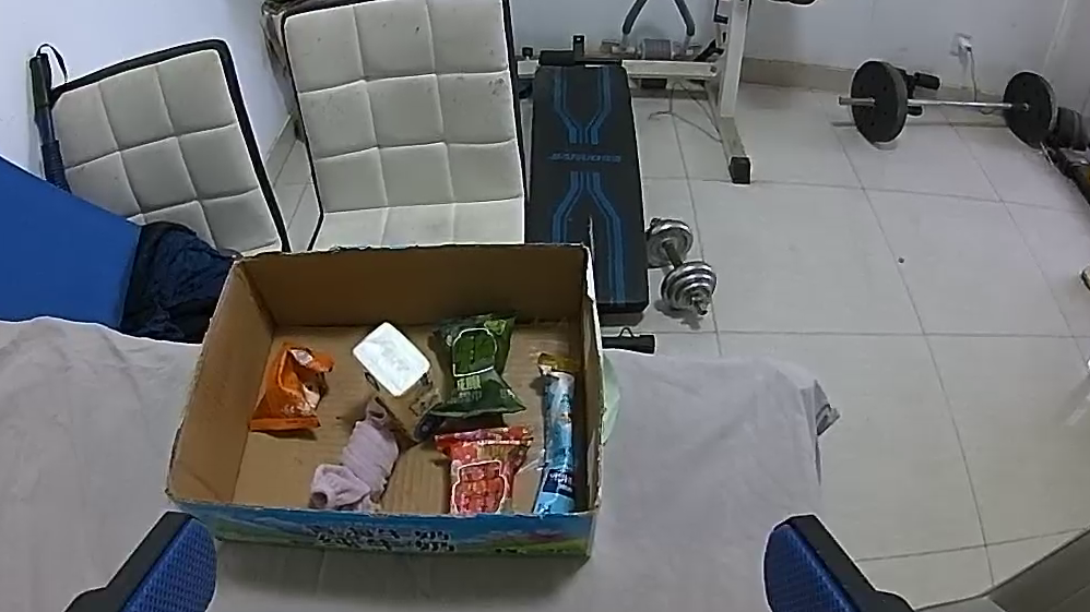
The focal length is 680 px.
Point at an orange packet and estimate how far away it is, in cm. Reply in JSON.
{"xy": [288, 391], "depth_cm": 57.4}
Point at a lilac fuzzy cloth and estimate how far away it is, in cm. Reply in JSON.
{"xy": [363, 462], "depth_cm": 52.6}
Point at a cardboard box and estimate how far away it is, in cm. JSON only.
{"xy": [210, 396], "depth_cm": 53.5}
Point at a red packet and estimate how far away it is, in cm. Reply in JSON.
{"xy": [485, 469], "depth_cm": 52.3}
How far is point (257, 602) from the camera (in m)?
0.499
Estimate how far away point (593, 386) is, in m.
0.516
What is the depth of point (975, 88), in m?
1.973
